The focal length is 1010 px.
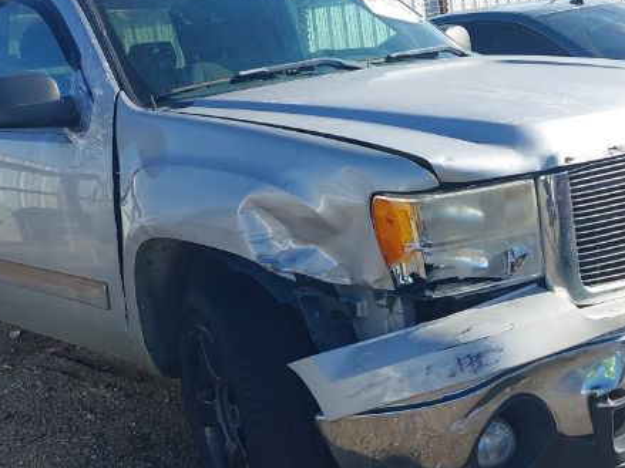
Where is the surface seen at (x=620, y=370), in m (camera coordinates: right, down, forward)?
(0.82, 0.37, 2.73)

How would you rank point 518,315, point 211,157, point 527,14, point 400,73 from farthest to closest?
1. point 527,14
2. point 400,73
3. point 211,157
4. point 518,315

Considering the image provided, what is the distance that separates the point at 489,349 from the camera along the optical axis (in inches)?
101

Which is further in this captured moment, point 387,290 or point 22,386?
point 22,386

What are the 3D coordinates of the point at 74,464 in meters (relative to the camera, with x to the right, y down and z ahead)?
(-0.99, 0.96, 4.19)

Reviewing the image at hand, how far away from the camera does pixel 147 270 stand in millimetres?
3530

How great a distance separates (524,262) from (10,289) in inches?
98.0

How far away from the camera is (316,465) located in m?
2.99

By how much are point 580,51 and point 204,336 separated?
15.8ft

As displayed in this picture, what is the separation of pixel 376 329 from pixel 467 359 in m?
0.29

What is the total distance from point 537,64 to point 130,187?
1.61m

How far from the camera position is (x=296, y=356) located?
3.02m

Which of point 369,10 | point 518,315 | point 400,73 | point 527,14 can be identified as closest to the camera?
point 518,315

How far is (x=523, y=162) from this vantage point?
2706mm

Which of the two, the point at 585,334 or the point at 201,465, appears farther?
the point at 201,465

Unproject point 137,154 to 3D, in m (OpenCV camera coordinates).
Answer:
(-0.60, -0.27, 3.45)

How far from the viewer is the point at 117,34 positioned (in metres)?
3.83

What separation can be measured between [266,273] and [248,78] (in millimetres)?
1049

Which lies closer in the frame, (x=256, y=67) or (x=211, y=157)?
(x=211, y=157)

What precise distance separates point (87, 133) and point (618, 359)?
2026 millimetres

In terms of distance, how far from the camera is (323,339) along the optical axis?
289 centimetres

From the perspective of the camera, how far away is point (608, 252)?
2.82 m

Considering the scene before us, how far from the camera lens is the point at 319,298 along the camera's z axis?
9.55 feet
